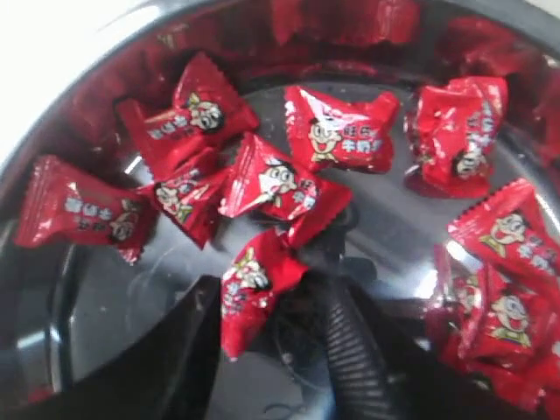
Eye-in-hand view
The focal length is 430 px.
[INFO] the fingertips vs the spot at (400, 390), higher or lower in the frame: higher
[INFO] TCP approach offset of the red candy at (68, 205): 2.7 centimeters
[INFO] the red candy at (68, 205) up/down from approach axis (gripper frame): 2.0 centimeters up
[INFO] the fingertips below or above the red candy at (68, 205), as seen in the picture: below
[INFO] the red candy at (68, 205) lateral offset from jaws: 6.6 centimeters to the left
